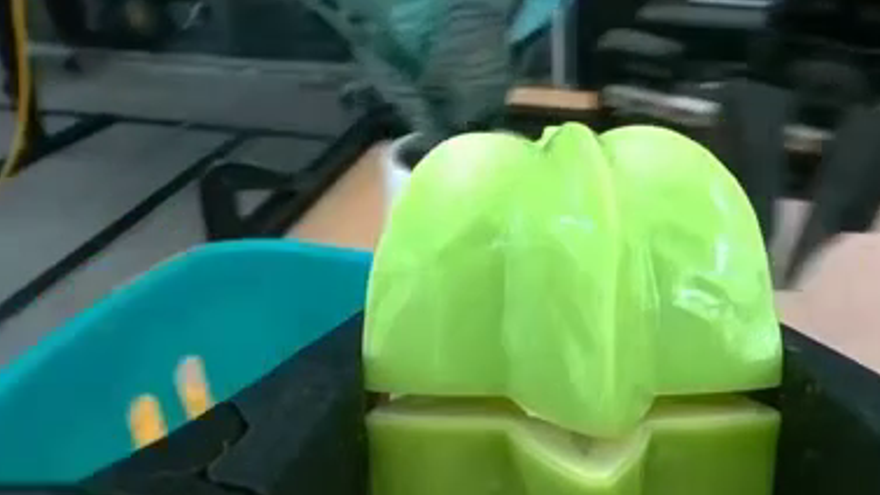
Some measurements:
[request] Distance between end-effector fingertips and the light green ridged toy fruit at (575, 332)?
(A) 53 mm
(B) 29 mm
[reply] (B)
